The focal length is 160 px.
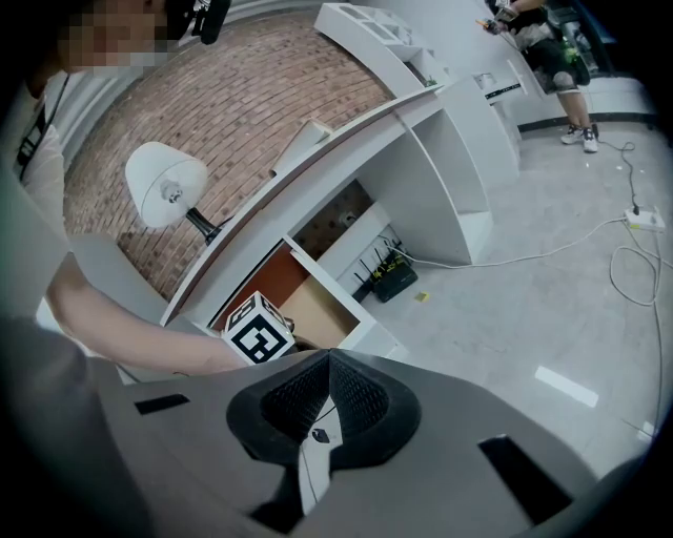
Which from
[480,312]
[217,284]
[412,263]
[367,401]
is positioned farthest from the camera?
[412,263]

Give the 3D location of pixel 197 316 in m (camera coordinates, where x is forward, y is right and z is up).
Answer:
(0.306, -0.329, -0.113)

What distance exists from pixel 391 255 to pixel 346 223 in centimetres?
36.8

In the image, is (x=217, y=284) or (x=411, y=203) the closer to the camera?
(x=217, y=284)

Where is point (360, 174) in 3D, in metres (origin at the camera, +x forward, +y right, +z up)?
(0.765, 0.138, 0.503)

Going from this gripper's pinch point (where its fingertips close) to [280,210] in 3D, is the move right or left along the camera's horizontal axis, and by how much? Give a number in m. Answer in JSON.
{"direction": "left", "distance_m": 0.113}

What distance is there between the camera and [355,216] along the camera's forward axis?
97.2 centimetres

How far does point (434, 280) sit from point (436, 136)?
715mm

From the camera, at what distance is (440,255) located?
2.540 feet

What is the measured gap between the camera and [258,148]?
2.335 ft

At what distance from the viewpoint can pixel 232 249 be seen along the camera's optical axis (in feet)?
1.02

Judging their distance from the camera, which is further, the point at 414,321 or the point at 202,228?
the point at 414,321

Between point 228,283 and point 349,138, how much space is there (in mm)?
465

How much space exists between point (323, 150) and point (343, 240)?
55.1 cm

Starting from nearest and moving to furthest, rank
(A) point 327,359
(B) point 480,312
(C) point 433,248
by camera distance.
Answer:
(A) point 327,359
(B) point 480,312
(C) point 433,248

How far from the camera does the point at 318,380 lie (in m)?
0.09

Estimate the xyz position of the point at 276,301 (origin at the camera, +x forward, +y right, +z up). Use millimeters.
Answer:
(426, -161, -87)

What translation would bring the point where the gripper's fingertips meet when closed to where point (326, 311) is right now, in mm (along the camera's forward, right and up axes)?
(263, -11, -46)

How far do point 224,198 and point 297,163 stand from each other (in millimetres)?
707

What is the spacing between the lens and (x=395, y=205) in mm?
755

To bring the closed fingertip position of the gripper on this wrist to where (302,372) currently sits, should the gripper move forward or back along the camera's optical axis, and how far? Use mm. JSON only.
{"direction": "back", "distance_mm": 31}

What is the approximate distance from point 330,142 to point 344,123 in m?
0.90

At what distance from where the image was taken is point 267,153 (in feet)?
2.42

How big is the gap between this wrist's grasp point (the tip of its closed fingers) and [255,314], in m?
0.10

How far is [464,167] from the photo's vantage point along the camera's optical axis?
1.850 feet

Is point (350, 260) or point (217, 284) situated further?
point (350, 260)

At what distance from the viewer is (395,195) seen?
698 millimetres
